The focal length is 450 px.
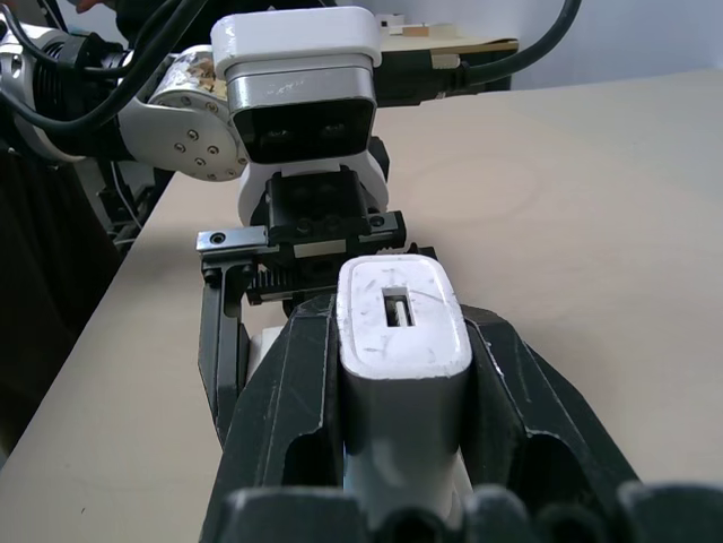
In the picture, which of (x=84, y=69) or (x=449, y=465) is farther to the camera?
(x=84, y=69)

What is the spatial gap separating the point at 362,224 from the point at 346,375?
9.4 cm

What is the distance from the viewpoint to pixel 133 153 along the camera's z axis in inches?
9.34

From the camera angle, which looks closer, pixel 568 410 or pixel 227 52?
pixel 568 410

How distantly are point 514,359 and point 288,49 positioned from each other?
95 mm

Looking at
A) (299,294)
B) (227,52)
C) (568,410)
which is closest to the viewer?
(568,410)

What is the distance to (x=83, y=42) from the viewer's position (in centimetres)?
21.0

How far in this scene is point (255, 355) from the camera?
141 millimetres

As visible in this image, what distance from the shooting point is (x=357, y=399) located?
0.071 metres

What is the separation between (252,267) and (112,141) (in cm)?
14.0

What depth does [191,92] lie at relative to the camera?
0.688 ft

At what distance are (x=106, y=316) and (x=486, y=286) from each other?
0.660 feet

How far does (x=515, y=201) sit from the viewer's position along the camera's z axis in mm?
312

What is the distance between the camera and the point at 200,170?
24.0 cm

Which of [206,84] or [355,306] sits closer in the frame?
[355,306]

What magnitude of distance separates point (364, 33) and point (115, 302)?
20.6 centimetres

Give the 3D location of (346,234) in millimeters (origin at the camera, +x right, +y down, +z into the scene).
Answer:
(-3, -13, 157)

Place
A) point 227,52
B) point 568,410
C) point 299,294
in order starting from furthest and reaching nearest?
1. point 299,294
2. point 227,52
3. point 568,410

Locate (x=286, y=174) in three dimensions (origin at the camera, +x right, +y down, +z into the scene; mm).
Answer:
(-25, -36, 165)

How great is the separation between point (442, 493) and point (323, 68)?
0.105 meters

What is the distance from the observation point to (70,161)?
249 millimetres

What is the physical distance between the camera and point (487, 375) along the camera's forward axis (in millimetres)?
68

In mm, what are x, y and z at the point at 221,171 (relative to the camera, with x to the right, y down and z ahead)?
(-72, -53, 240)
